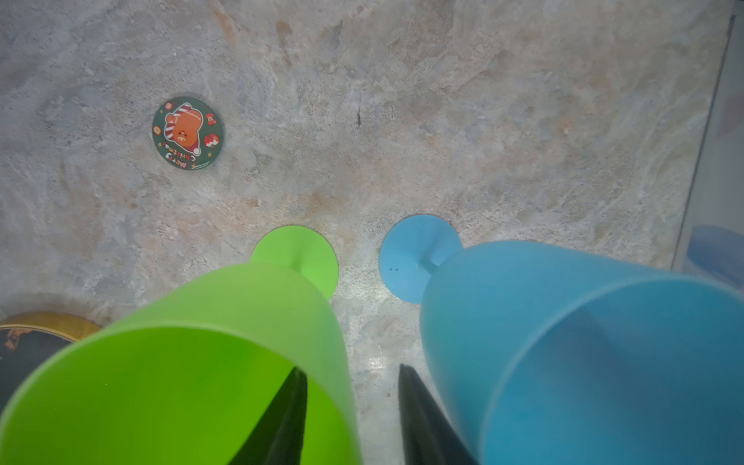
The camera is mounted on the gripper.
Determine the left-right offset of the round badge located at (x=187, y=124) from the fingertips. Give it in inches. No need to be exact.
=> left by 5 inches
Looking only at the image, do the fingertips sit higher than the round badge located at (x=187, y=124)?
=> no
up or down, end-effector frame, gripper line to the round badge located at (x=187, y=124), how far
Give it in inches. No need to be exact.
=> up by 3 inches
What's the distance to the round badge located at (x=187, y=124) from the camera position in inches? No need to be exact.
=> ~8 inches
